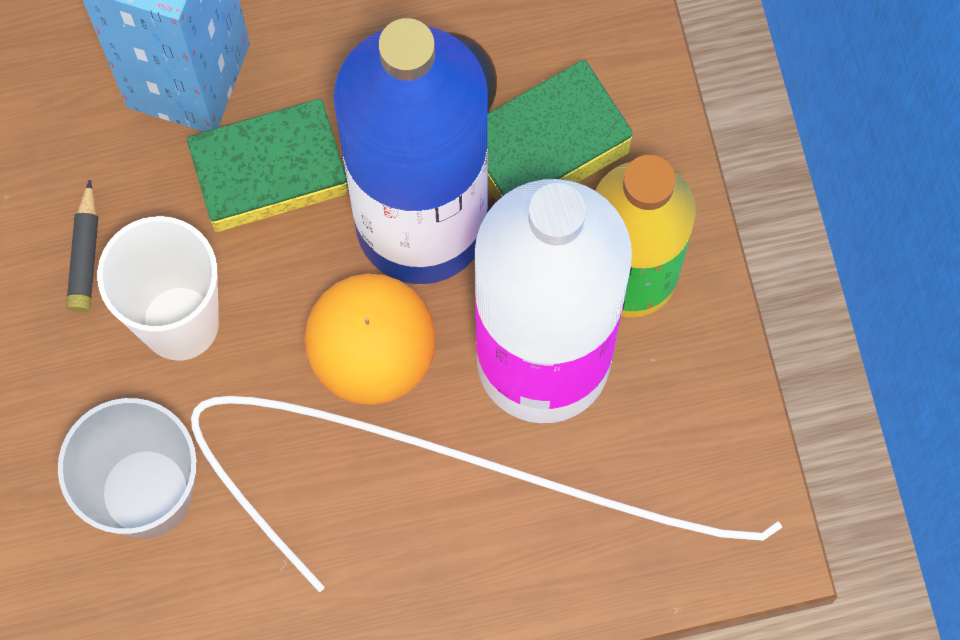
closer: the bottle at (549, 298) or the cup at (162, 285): the bottle
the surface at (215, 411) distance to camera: 1.6 m
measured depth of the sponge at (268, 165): 1.6 m
